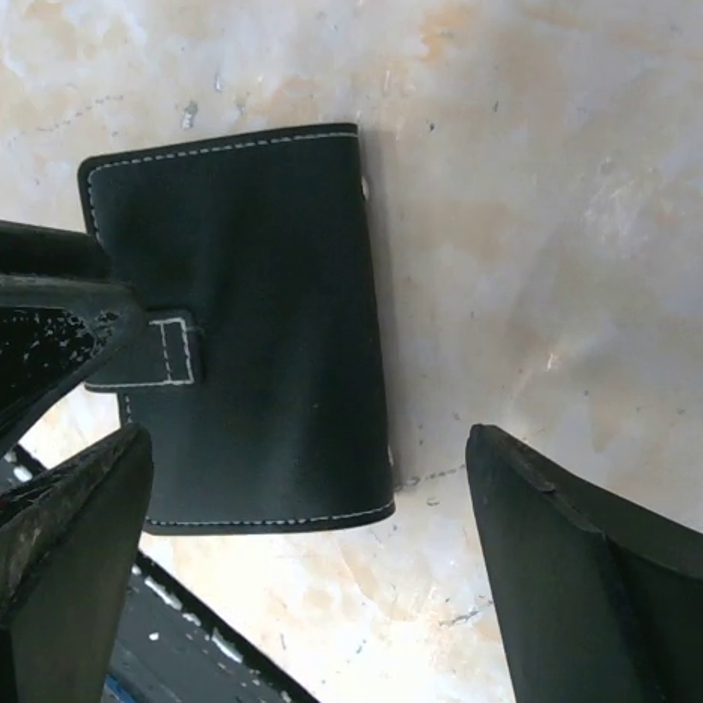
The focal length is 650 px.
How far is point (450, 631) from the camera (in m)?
0.189
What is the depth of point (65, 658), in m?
0.099
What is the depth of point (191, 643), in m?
0.252
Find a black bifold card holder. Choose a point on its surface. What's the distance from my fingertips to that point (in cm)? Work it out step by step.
Where the fingertips would meet: pixel (312, 436), depth ≈ 14.9 cm
Black bifold card holder: pixel (225, 217), depth ≈ 16.6 cm
Ahead = object depth - fingertip depth = 16.6 - 14.9 = 1.7 cm
Right of the fingertips ≈ -2.3 cm
Down from the fingertips ≈ -5.3 cm
Distance = √(ahead² + right² + down²) = √(1.7² + (-2.3)² + (-5.3)²) = 6.0 cm
